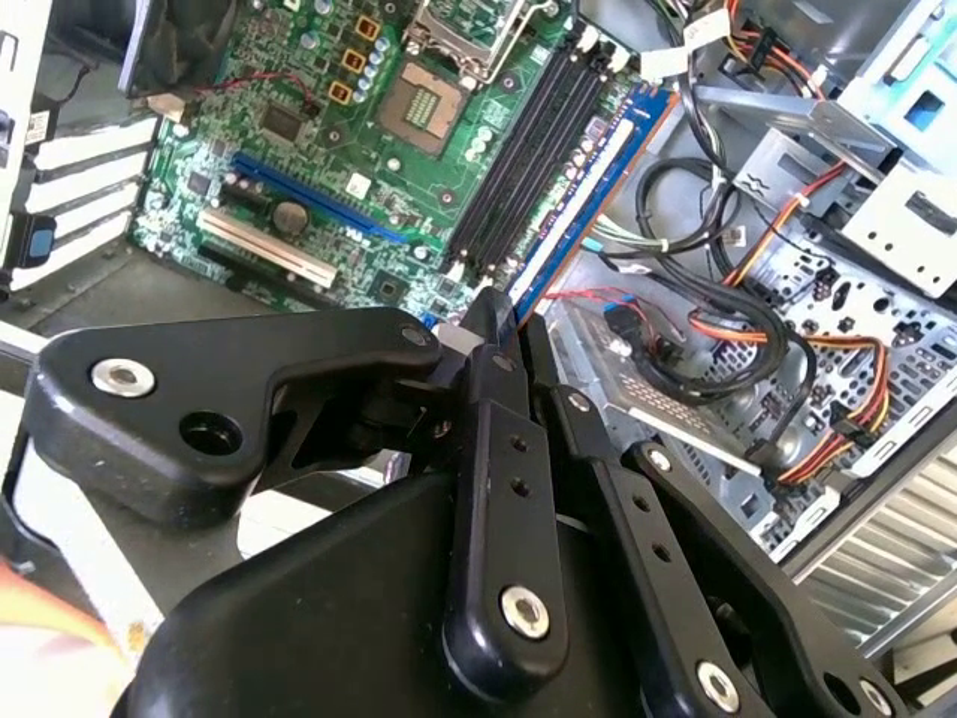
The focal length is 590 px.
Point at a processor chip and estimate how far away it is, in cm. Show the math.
Pixel: (420, 111)
Edge pixels: (389, 90), (453, 126)
Size in pixels = √((453 - 389)² + (126 - 90)²) = 73 px
Actual size ≈ 4.1 cm
Distance = focal length · actual size / size in pixels = 590 · 4.1 / 73 = 33.1 cm
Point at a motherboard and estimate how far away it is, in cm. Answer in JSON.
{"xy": [361, 165], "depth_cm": 35.5}
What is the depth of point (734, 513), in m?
0.335
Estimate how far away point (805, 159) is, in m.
0.328
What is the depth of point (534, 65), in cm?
33.5
